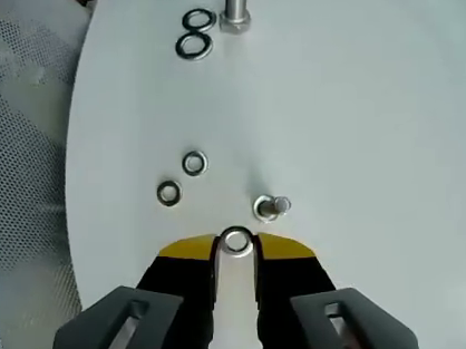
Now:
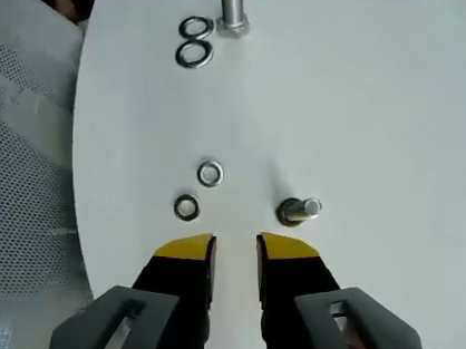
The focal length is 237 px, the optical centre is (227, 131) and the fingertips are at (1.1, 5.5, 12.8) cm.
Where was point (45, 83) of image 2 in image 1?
[48, 59]
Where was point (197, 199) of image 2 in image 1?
[179, 186]
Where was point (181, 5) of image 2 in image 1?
out of view
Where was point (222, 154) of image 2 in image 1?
[208, 145]
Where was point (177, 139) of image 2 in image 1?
[167, 127]
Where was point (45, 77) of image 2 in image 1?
[48, 54]
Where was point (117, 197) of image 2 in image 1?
[105, 178]
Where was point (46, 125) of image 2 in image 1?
[45, 100]
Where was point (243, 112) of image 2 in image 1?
[233, 106]
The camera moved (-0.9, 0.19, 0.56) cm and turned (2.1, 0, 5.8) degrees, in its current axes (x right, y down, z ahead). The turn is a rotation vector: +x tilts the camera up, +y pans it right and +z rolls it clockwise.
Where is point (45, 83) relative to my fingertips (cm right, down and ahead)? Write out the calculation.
In image 1: (48, 59)
Lens distortion: too large to triangulate
Depth by eye: about 19.9 cm
Right of the camera: about -20.1 cm
Down from the camera: about -5.4 cm
From the fingertips = (right, down, depth) - fingertips = (-20.1, -5.4, 19.9) - (1.1, 5.5, 12.8) = (-21.2, -10.9, 7.1) cm
Is that point where the fingertips would close? no
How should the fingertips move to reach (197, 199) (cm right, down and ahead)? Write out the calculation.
In image 1: (179, 186)
Lens distortion: small
Corrected for the turn = (179, 186) rotated by (-2.1, 0, -5.8) degrees = (185, 200)
Disparity in x = 185 - 197 = -12 px
Pixels from centre = 185 - 227 = -42 px
Depth = (focal length * move right - pixels from centre * move ahead) / disparity = (237 * (-0.9) - (-42) * 0.56) / (-12) = (-213.3 - (-23.52)) / (-12) = -189.78 / (-12) = 15.8 cm
Right of the camera: about -2.1 cm
Down from the camera: about 4.7 cm
From the fingertips = (right, down, depth) - fingertips = (-2.1, 4.7, 15.8) - (1.1, 5.5, 12.8) = (-3.2, -0.8, 3.0) cm
Is that point where the fingertips would close? no
